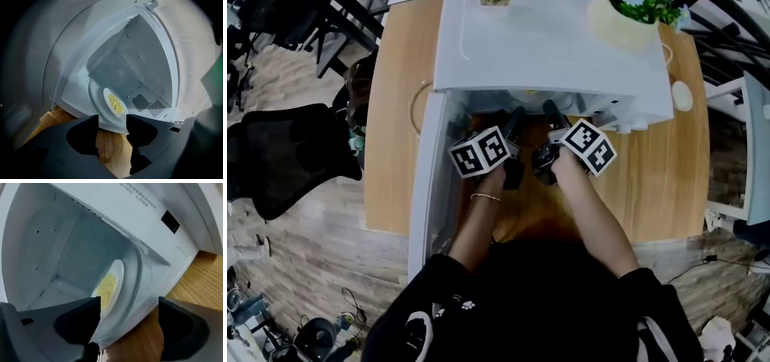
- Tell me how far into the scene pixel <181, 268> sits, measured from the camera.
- about 0.079 m
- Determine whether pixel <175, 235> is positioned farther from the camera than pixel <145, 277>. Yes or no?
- no
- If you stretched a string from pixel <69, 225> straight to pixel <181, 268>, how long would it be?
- about 0.298 m
